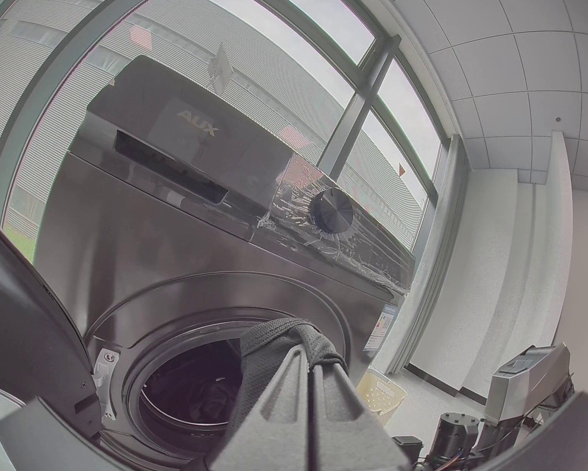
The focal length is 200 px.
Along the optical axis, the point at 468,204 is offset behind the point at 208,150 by 69.1 inches.
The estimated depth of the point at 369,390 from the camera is 29.8 inches.
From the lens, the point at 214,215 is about 7.4 inches away.
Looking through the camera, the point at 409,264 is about 14.7 inches away.
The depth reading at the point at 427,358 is 66.4 inches.
